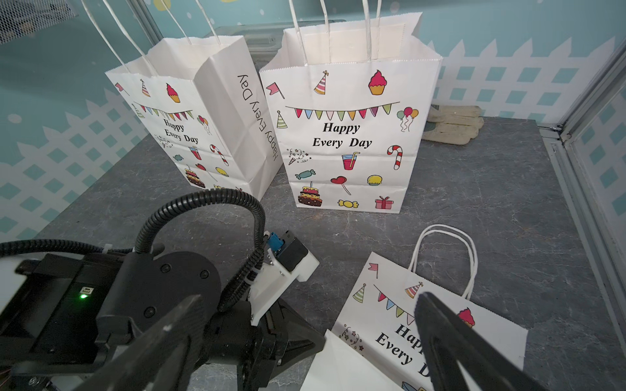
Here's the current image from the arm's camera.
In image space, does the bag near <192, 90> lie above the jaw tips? yes
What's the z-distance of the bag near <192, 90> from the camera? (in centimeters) 31.0
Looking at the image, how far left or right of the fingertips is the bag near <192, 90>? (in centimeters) left: 16.7
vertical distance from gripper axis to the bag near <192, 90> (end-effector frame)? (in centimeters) up: 6.6
